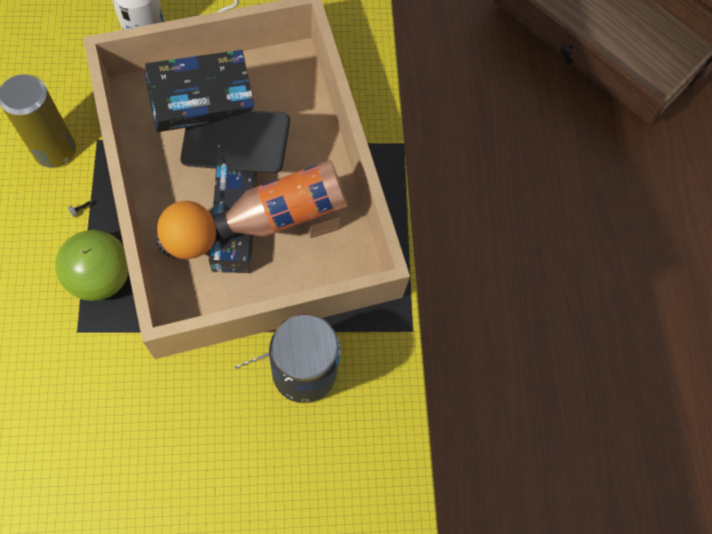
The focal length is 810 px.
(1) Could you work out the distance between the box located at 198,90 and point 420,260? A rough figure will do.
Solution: 1.03 meters
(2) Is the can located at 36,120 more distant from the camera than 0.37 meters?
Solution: yes
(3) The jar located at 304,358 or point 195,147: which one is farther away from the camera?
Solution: point 195,147
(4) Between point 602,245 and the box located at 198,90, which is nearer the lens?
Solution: the box located at 198,90
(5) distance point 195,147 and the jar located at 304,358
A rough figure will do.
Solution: 0.34 meters
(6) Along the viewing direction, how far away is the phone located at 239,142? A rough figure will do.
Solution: 0.98 meters
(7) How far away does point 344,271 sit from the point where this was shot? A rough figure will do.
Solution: 0.99 meters
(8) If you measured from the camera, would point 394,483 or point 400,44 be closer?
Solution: point 394,483
